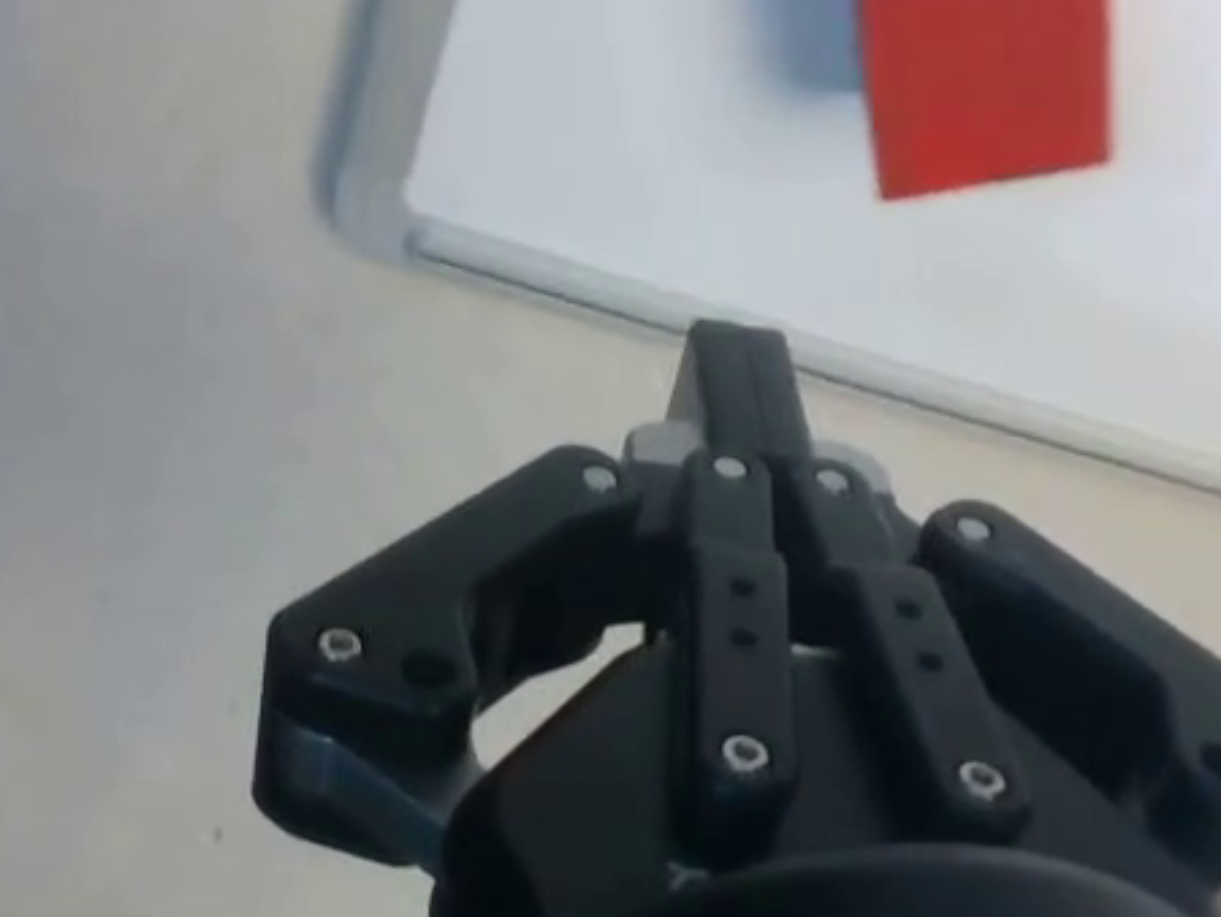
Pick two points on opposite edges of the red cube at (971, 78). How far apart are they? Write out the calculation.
True size: about 4.9 cm
Opposite edges: (864, 78), (1111, 78)
Size in the image = 1111 - 864 = 247 px
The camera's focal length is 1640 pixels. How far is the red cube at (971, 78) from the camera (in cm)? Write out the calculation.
Distance = focal length * true size / size in the image = 1640 * 4.9 / 247 = 32.5 cm
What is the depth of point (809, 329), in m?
0.448
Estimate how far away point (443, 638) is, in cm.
16.1
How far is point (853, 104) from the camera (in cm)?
40.2
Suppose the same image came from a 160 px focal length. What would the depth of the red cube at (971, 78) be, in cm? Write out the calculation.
Distance = focal length * true size / size in the image = 160 * 4.9 / 247 = 3.2 cm
